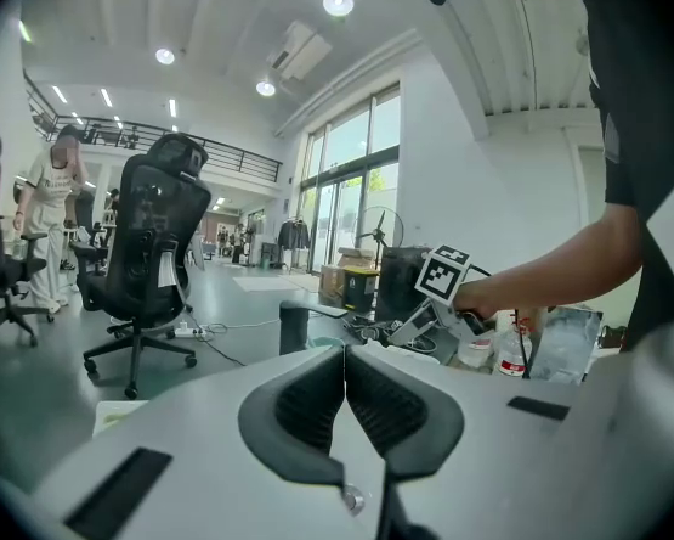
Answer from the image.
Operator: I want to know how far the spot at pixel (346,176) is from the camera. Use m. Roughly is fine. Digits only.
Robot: 4.0
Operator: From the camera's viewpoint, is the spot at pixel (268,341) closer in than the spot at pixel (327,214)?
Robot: Yep
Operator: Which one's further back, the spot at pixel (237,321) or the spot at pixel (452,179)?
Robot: spot at pixel (452,179)
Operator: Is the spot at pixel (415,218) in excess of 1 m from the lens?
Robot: Yep
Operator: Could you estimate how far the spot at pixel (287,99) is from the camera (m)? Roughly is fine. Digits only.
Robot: 4.4
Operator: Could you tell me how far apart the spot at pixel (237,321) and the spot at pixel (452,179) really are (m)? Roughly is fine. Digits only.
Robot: 3.1
